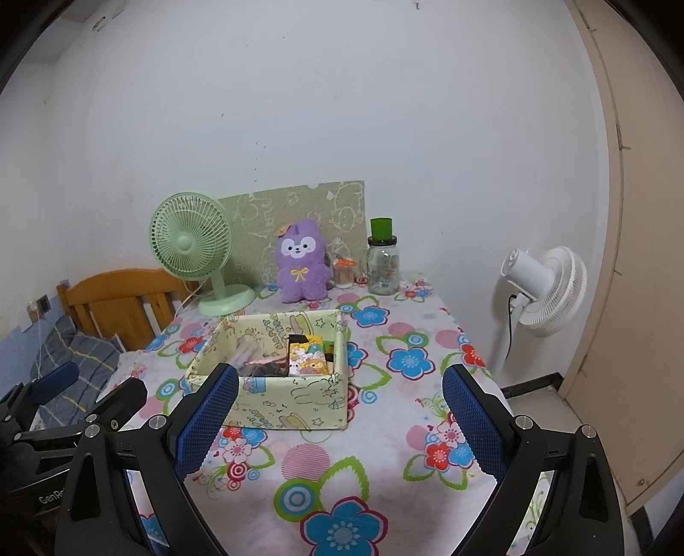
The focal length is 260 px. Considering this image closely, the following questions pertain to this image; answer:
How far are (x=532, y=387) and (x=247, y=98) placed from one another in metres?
1.721

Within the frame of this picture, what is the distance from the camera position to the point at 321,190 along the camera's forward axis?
0.687 meters

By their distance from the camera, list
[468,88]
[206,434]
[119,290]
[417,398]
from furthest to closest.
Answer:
1. [119,290]
2. [468,88]
3. [417,398]
4. [206,434]

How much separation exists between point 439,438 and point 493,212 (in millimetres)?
707

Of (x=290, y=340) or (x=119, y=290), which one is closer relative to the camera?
(x=290, y=340)

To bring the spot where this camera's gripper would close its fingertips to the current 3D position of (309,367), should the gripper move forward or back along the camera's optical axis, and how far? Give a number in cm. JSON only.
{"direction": "forward", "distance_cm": 18.6}

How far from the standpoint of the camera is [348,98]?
0.574m

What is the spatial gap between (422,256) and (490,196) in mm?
299

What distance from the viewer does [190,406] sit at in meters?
0.075

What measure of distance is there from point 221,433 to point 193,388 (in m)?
0.085

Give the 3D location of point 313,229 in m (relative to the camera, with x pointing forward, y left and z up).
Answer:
(0.693, 0.071, 0.170)

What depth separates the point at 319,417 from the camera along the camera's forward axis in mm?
290

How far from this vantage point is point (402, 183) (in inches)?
26.63

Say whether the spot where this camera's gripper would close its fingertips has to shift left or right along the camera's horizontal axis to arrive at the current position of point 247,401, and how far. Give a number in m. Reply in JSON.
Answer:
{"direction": "left", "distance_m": 0.110}

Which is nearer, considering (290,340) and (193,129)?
(290,340)

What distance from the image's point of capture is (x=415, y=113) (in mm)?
589

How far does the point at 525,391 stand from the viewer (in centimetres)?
106.0

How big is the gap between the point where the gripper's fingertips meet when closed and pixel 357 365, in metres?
0.305

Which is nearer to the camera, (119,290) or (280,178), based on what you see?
(280,178)

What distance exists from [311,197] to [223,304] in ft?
1.233

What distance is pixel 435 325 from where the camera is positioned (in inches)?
19.88

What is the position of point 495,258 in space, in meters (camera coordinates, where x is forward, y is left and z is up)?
(0.758, -0.516, 0.116)

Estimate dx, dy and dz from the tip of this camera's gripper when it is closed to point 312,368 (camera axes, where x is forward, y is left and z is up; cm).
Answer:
(18.3, 3.4, -5.5)

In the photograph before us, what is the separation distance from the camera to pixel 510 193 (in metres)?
0.670

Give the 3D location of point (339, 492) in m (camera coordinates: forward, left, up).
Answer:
(0.224, 0.001, -0.214)

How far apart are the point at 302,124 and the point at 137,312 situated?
2.933 ft

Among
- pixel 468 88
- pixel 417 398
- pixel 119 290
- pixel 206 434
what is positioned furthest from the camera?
pixel 119 290
